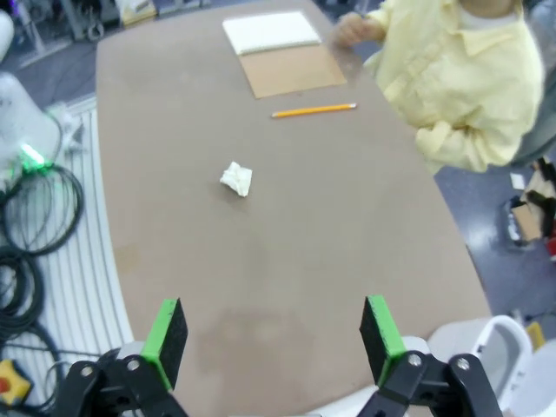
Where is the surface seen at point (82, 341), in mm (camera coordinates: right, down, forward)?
(-392, 251, 517)

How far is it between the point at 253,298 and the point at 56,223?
0.49m

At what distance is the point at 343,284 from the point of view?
478mm

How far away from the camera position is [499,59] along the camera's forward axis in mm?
434

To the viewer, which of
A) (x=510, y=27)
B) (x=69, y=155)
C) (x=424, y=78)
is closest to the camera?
(x=510, y=27)

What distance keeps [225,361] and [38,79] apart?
2.37m

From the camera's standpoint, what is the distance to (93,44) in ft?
5.86

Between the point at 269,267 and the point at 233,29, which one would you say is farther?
the point at 233,29

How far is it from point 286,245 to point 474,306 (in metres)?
0.37

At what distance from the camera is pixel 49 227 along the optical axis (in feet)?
1.92

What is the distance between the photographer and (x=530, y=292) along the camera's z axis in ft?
4.89

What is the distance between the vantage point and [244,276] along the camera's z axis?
0.47 meters

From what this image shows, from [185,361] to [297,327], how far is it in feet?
0.57

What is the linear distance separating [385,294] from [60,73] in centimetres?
235.3

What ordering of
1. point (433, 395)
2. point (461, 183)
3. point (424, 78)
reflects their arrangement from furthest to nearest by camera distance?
point (461, 183)
point (424, 78)
point (433, 395)

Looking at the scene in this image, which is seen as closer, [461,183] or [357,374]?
[357,374]

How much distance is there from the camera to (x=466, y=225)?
159.7 centimetres

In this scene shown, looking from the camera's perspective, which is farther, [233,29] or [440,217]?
[233,29]

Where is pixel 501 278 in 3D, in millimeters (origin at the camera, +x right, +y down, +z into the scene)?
(1316, 360, 1503)

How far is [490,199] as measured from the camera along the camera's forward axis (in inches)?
66.07

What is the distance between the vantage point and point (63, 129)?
654mm

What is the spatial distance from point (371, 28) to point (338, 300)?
2.079ft

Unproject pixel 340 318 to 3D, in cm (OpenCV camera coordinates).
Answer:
(9.7, 15.4, 45.9)
